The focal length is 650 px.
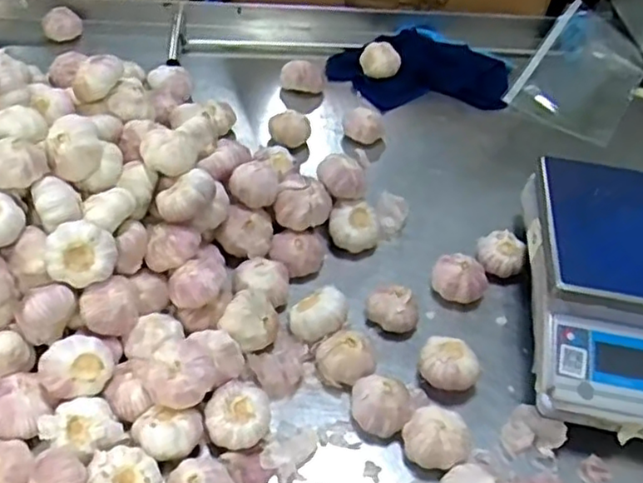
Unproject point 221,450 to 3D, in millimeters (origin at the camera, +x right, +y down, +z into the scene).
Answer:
(-88, 184, 572)

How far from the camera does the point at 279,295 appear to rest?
2.263 feet

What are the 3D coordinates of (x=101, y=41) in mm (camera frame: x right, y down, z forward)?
(-344, -313, 1016)

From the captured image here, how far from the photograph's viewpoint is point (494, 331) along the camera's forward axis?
717mm

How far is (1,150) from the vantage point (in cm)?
60.6

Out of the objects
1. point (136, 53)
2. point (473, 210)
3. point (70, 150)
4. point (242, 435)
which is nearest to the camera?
point (242, 435)

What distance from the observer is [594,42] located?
1.158 metres

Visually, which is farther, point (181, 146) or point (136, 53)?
point (136, 53)

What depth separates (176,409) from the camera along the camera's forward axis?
1.842 feet

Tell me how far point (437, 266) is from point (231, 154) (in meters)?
0.270

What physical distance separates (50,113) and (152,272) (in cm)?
21.6

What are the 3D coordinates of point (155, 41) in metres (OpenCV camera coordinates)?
(-0.259, -0.312, 1.011)

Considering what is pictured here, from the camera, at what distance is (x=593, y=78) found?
3.750 ft

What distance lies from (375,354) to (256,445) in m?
0.157

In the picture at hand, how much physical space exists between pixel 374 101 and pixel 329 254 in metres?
0.338

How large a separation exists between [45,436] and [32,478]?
0.042 m

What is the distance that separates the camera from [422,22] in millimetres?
1136

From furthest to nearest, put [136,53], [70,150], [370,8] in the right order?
[370,8], [136,53], [70,150]

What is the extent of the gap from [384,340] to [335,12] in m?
0.718

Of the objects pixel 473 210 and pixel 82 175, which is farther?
pixel 473 210

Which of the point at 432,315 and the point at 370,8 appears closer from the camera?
the point at 432,315

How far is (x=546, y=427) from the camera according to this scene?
2.025 ft

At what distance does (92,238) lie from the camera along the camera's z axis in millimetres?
597
